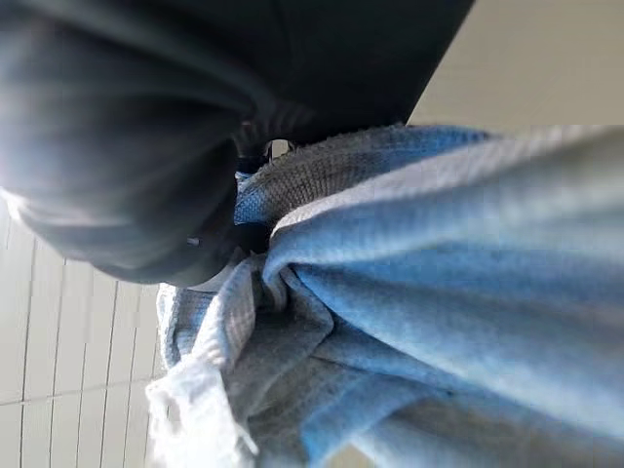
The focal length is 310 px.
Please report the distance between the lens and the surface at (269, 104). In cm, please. That's 8.2 cm.
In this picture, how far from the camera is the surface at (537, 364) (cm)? Estimated at 8.3 cm.
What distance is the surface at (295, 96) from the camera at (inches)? It's about 3.3 in away.
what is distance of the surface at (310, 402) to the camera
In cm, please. That's 9.6 cm.
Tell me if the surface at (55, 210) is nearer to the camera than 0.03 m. No.
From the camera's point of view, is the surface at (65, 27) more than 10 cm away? No.
